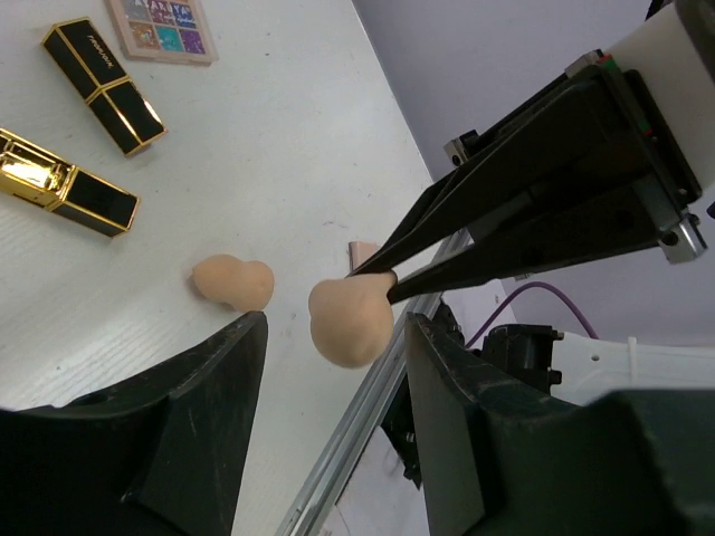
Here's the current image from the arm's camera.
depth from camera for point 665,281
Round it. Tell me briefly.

Roughly 64 centimeters from the viewpoint.

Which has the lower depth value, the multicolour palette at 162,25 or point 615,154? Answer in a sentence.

Point 615,154 is nearer.

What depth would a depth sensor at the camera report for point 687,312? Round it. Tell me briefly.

65 centimeters.

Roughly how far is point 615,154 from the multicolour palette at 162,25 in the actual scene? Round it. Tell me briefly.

Estimated: 31 centimeters.

